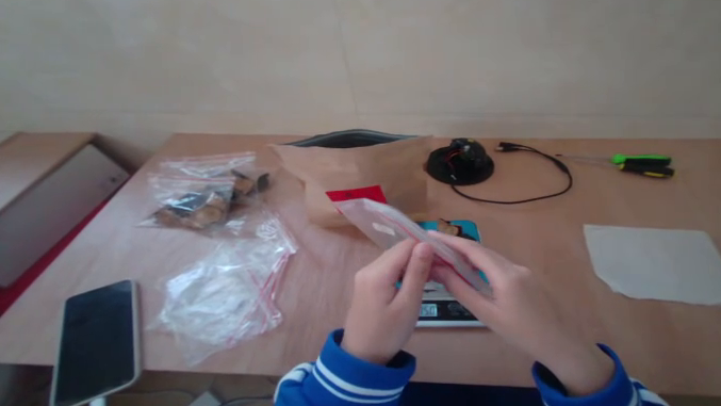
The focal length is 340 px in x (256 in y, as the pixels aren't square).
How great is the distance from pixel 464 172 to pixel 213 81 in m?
0.475

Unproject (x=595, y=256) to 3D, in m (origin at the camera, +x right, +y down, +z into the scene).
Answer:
(0.324, 0.100, 0.439)

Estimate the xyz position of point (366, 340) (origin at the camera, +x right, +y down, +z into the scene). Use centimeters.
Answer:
(0.6, 12.7, 25.2)

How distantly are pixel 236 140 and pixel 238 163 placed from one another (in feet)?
0.598

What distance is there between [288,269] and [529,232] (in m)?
0.349

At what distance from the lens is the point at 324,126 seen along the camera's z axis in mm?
653

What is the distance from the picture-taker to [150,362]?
429mm

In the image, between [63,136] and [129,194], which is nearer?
[129,194]

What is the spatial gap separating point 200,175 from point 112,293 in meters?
0.232

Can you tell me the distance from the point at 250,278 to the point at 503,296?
1.149 feet

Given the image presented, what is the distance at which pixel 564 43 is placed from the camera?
1.442 ft

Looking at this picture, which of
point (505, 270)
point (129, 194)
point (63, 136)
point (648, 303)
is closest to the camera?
point (505, 270)

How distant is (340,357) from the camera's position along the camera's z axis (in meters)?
0.260

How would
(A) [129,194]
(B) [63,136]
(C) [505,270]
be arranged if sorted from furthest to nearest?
(B) [63,136] > (A) [129,194] > (C) [505,270]

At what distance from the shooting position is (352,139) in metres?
0.361

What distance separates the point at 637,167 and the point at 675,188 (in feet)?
0.235

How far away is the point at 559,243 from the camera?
1.507 ft

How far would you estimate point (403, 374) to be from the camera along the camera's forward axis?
0.833 feet

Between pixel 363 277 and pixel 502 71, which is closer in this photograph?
pixel 363 277

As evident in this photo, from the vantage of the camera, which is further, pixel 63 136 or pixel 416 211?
pixel 63 136

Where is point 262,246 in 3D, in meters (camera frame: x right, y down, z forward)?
(-0.136, 0.081, 0.516)

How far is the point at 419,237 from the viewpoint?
258 mm

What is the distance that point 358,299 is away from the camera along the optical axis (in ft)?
0.873
